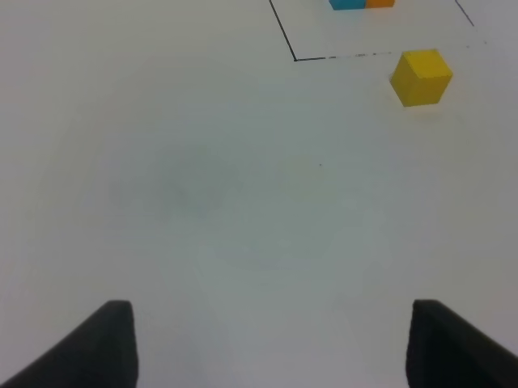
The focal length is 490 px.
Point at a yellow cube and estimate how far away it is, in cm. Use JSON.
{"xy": [422, 77], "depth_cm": 46.1}
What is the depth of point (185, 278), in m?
0.369
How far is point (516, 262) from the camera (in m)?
0.398
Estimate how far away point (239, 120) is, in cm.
46.2
